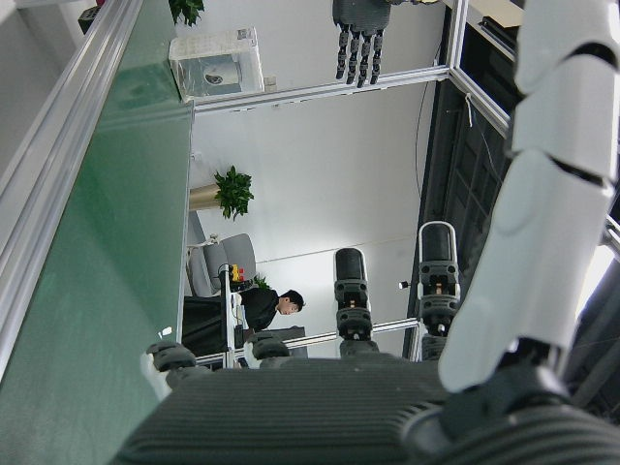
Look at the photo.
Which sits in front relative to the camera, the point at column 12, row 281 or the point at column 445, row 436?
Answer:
the point at column 445, row 436
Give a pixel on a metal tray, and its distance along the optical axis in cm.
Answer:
not in frame
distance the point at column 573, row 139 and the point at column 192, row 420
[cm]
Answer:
8.7 cm
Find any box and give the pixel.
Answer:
column 215, row 63
